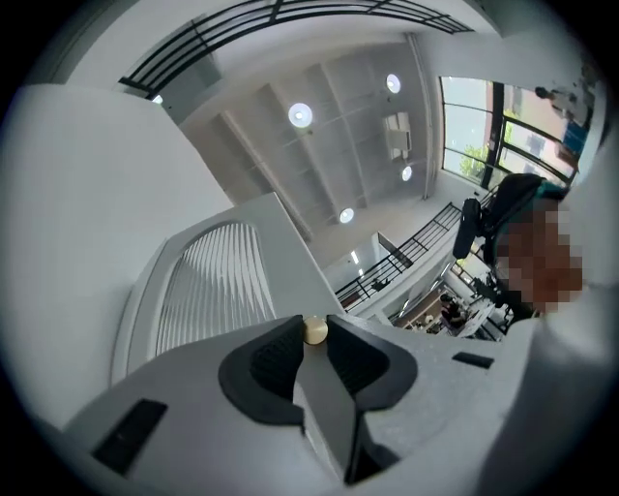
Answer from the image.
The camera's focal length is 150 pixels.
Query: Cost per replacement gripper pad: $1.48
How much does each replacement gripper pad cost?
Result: $1.48
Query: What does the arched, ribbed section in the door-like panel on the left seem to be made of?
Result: It looks like ribbed glass or clear plastic.
Query: Depth of pixel (x=379, y=118) from the viewer (feet)? Format: JSON
Result: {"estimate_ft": 11}
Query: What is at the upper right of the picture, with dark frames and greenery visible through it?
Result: A large window
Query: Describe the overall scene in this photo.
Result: A fisheye view looks up inside a bright room with white walls, round ceiling lights and black railings. Dark gripper jaws are in the foreground beside a pale panel with a ribbed, arched section. A person with a pixelated face is on the right, with large windows behind them.
Query: In this image, is the small brass knob located at (x=315, y=331) over 0.72 feet away from the camera? Format: JSON
Result: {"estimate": false}
Query: I'd like the distance from the camera to pixel (x=328, y=111). [feet] Format: JSON
Result: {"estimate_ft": 10}
